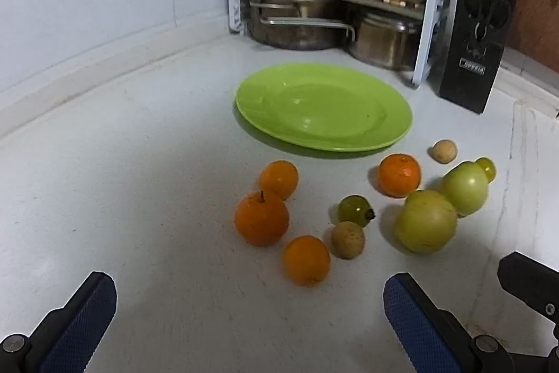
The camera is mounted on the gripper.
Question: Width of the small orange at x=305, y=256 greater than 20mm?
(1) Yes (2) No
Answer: (1)

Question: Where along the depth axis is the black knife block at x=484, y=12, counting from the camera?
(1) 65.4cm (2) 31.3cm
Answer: (2)

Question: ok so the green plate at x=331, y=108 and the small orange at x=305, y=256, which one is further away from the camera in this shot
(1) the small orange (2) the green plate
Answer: (2)

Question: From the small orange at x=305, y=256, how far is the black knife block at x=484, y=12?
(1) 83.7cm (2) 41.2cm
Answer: (2)

